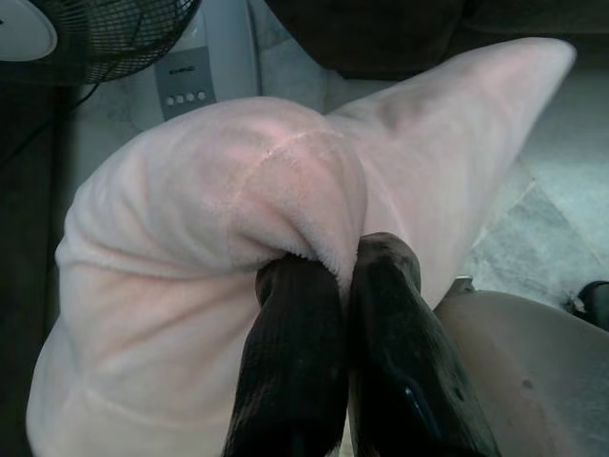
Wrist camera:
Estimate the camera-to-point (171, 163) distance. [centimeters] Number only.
8.8
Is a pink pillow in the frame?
Yes
